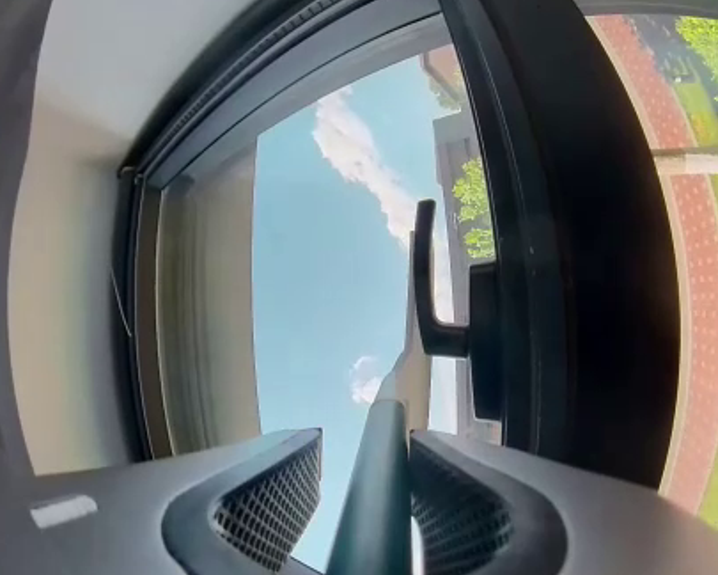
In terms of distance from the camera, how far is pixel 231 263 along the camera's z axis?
0.579 metres

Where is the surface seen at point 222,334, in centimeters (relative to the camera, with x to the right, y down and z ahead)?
(-32.7, 10.9, 60.2)

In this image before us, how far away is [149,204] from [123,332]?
301 mm

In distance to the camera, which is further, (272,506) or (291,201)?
(291,201)

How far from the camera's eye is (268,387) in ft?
1.839

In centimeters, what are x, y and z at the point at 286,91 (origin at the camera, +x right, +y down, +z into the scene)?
(-10.7, -28.6, 34.3)

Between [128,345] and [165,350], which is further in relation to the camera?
[165,350]

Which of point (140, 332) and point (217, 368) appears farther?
point (217, 368)

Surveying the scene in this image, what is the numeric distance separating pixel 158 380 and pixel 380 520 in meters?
0.691

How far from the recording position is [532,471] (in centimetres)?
5.6

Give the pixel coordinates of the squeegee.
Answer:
(380, 531)

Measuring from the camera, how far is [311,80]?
330 mm

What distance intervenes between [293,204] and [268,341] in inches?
11.22

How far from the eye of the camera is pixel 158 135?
42.8 centimetres

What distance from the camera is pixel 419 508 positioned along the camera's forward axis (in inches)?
3.31

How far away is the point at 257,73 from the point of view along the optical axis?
30.4 cm

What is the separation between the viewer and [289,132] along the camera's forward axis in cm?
49.4

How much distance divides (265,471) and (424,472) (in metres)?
0.056
